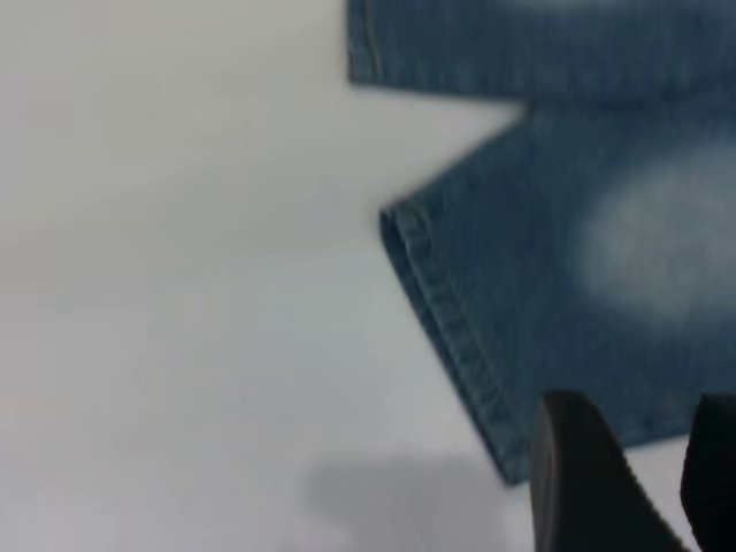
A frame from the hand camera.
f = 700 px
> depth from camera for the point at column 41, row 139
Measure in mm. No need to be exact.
448 millimeters.
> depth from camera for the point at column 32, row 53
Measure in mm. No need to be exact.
465 millimeters.
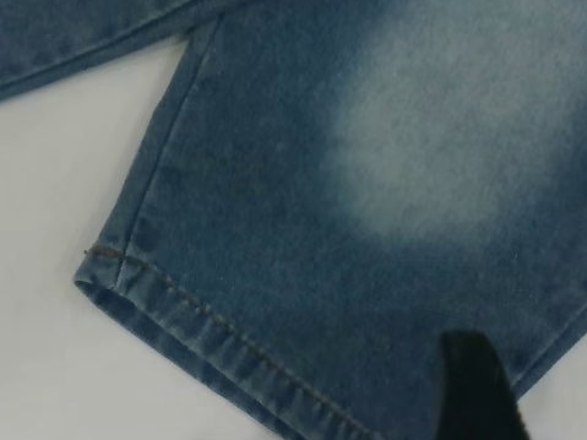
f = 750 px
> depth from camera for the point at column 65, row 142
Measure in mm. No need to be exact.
336 millimeters.
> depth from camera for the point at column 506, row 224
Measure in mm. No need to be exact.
328 millimeters.
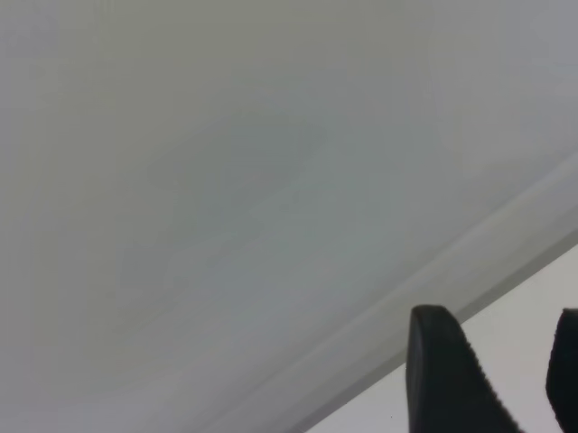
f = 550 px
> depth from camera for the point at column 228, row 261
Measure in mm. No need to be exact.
479 millimeters.
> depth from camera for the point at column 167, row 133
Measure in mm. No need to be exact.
386 millimeters.
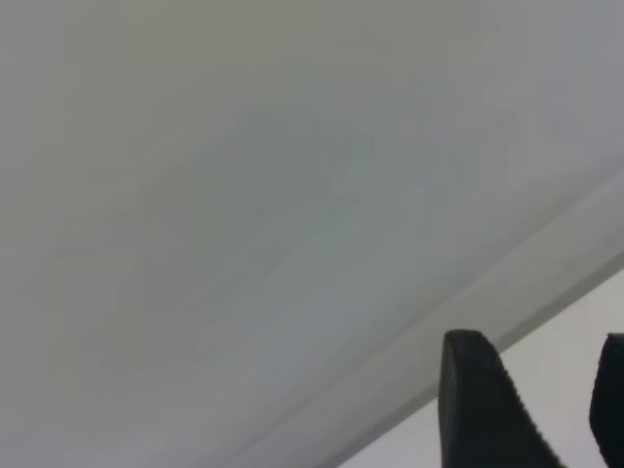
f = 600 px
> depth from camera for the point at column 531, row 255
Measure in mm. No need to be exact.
616 millimeters.
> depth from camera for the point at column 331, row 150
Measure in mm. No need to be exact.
438 millimeters.
